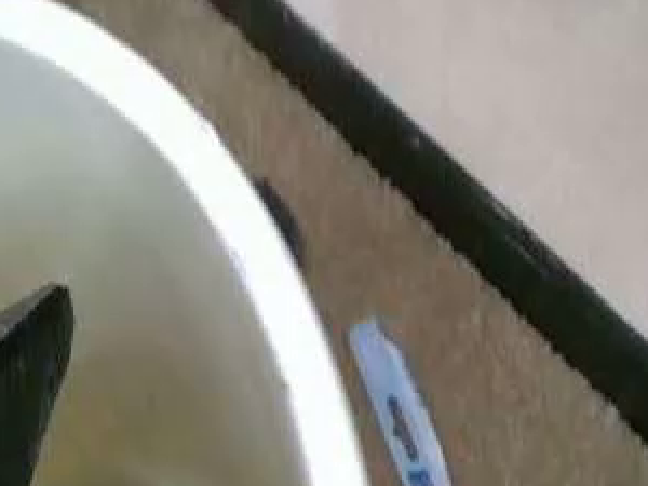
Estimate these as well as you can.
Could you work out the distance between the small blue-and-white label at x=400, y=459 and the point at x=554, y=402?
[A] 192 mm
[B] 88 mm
B
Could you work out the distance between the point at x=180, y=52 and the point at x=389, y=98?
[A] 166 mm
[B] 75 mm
A
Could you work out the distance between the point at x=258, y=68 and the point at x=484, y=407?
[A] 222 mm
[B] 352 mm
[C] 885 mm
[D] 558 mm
A
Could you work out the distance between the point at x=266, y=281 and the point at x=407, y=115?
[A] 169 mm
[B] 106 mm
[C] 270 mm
C
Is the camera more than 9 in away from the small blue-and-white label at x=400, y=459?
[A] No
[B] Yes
B
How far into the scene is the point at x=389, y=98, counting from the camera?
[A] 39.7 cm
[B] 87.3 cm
A
